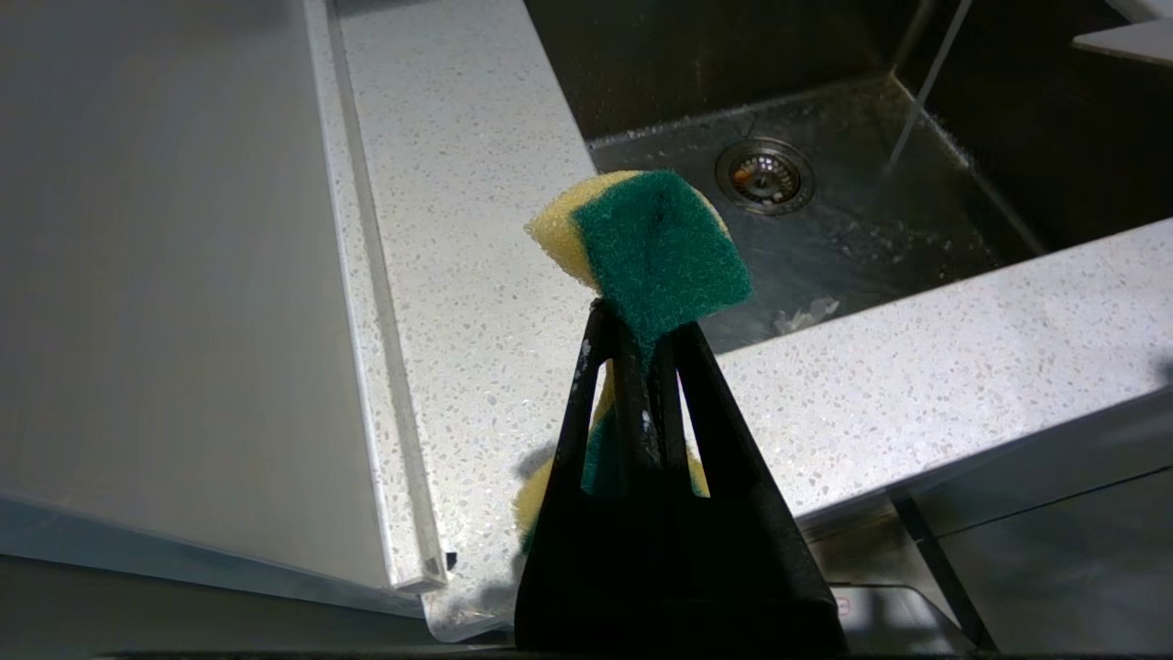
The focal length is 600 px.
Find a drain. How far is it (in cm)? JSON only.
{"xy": [763, 168], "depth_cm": 71.6}
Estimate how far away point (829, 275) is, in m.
0.646
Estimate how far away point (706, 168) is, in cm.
71.6
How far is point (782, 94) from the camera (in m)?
0.759
